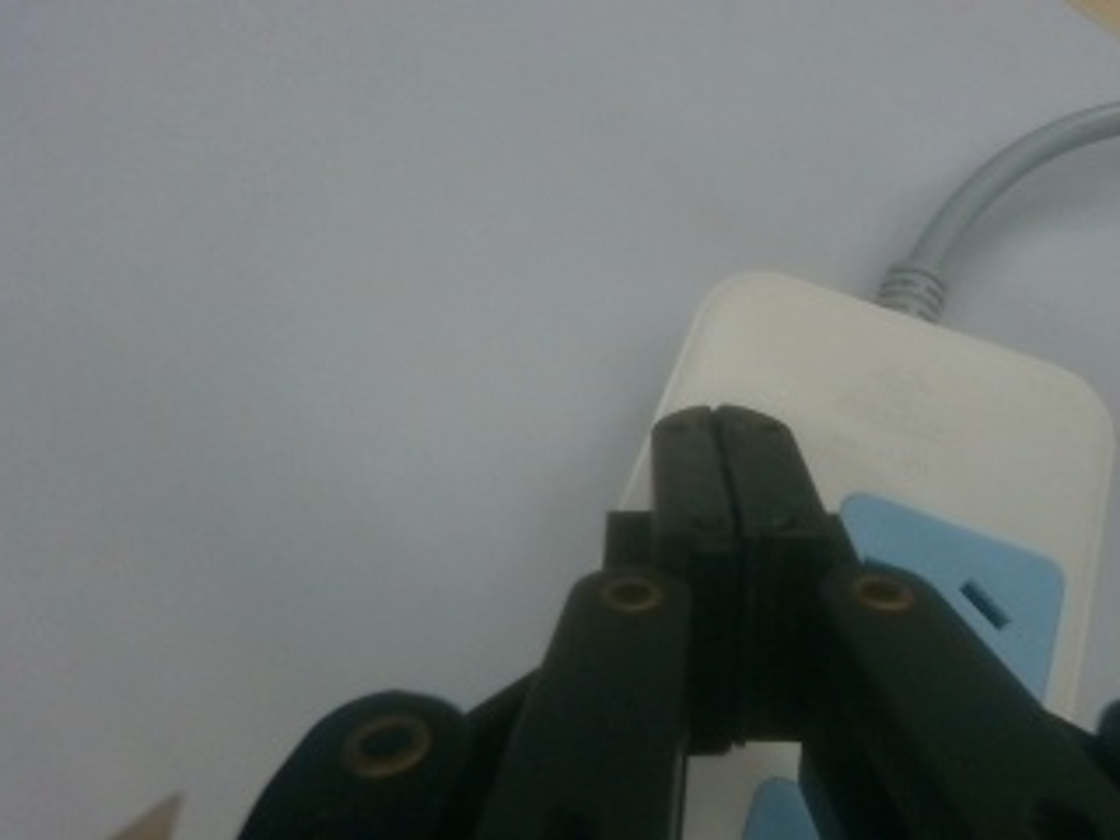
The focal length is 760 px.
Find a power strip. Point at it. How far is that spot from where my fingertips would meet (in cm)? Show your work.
Where the fingertips would meet: at (706, 464), depth ≈ 11.2 cm
Power strip: at (953, 432), depth ≈ 12.1 cm
Ahead = object depth − fingertip depth = 12.1 − 11.2 = 0.9 cm
Right of the fingertips ≈ 4.0 cm
Down from the fingertips ≈ -0.5 cm
Distance = √(ahead² + right² + down²) = √(0.9² + 4.0² + (-0.5)²) = 4.1 cm
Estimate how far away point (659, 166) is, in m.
0.17
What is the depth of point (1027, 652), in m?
0.11
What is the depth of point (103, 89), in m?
0.18
